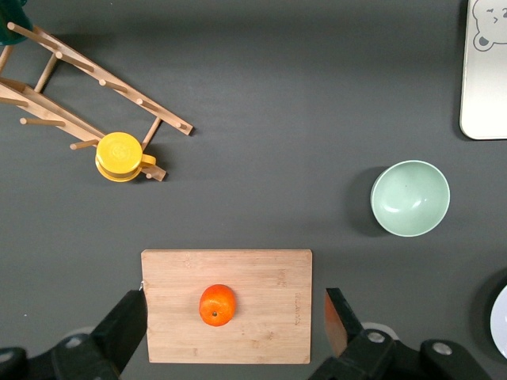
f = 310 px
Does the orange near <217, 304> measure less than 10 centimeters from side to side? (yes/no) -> Yes.
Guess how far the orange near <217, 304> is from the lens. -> 552 millimeters.
